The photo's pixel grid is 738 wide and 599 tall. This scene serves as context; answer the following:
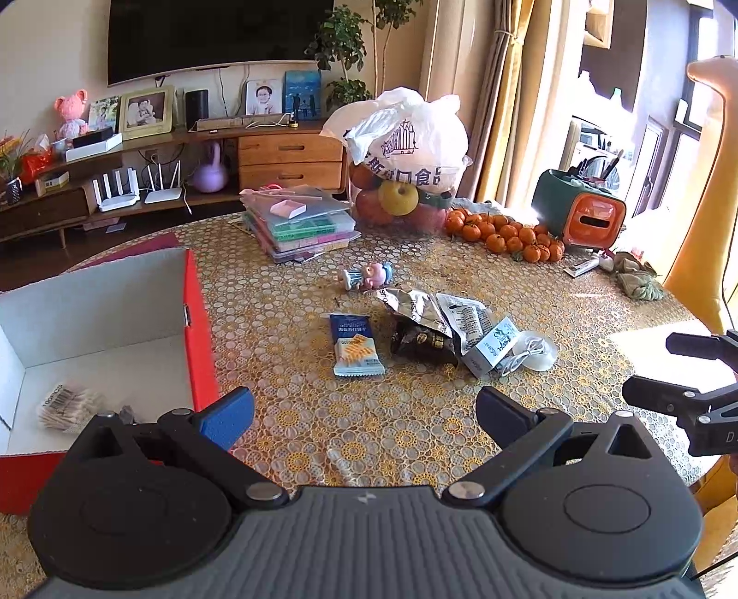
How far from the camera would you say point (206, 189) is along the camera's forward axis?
149.5 centimetres

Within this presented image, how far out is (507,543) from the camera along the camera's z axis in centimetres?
4.5

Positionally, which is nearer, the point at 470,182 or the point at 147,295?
the point at 147,295

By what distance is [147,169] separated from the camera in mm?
1455

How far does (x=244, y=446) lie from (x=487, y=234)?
548 millimetres

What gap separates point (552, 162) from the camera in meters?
1.49

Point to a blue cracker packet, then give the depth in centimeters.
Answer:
(355, 346), 35.3 centimeters

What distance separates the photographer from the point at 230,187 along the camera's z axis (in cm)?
155.1

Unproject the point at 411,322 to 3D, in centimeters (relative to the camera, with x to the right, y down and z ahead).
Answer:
(5.0, 1.9, 37.2)

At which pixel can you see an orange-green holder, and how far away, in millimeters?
(586, 212), 589 millimeters

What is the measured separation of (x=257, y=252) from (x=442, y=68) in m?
1.21

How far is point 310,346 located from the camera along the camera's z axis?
0.37m

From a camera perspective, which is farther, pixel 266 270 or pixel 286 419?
pixel 266 270

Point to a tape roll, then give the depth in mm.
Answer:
[538,353], 370 mm

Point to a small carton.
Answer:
[491, 346]

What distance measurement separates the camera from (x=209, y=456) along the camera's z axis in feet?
0.23

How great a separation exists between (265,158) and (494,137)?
1062mm

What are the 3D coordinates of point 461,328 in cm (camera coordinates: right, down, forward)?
(11.3, 2.7, 39.0)

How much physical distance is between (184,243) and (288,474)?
0.44 m

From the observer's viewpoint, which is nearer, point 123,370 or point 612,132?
point 123,370

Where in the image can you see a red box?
(201, 332)

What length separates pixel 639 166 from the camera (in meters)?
1.73
